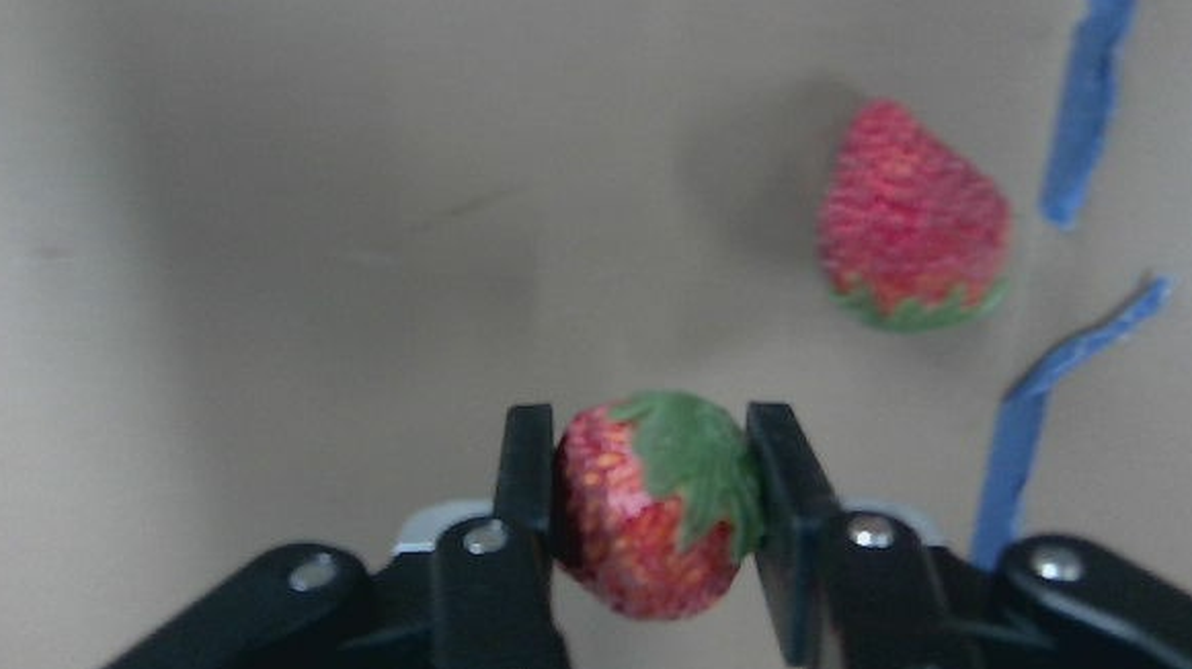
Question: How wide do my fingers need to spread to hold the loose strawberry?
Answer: About 2.9 cm

